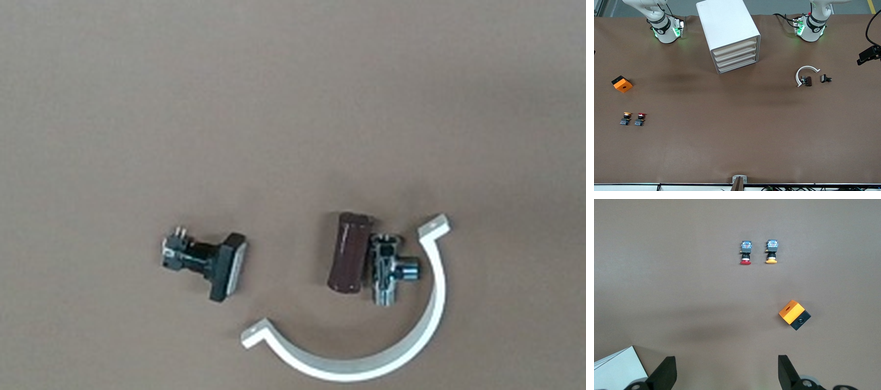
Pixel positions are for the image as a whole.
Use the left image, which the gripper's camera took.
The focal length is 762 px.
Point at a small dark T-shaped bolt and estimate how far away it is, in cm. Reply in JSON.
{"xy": [207, 261], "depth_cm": 61.4}
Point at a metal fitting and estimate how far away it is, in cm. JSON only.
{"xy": [386, 267], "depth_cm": 61.8}
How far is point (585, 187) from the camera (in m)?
0.628
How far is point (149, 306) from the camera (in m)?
0.645
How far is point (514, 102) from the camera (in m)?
0.610
